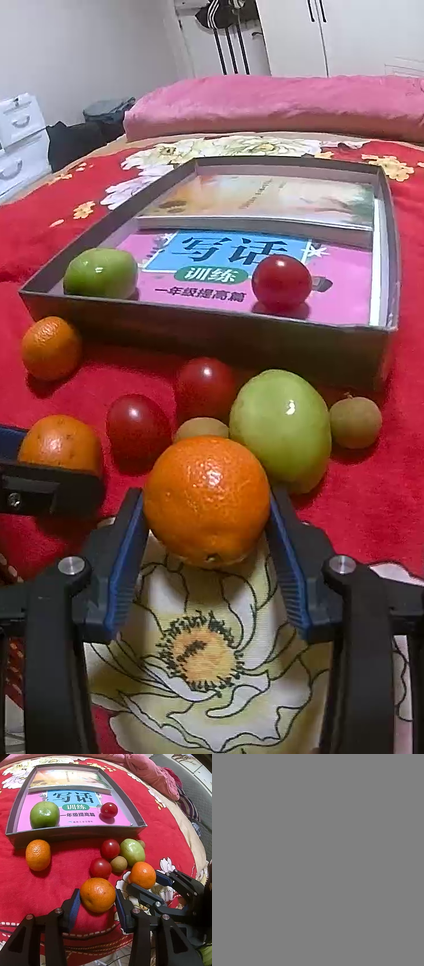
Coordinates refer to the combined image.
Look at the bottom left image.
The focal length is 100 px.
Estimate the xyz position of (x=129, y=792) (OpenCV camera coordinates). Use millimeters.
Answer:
(82, -229, 278)

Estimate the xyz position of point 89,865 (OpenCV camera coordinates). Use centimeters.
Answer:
(-2.3, 0.8, 13.9)

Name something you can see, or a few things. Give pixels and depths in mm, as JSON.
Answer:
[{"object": "box", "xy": [74, 832], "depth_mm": 122}]

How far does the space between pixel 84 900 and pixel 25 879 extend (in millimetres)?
80

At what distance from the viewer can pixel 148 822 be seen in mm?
245

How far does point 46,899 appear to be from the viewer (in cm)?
9.9

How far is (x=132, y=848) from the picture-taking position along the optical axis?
0.15 metres

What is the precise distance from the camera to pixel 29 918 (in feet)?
0.17

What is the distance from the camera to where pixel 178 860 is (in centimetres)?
25.1

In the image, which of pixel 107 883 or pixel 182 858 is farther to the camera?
pixel 182 858

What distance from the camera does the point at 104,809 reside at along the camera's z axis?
16.1 cm

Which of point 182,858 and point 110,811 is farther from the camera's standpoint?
point 182,858

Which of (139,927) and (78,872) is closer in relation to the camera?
(139,927)

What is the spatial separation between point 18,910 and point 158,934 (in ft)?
0.49

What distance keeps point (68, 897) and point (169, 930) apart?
0.12 metres

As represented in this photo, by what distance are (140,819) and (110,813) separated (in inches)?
2.56

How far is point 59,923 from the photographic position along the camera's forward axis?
0.06m

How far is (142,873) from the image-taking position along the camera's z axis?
0.12 metres
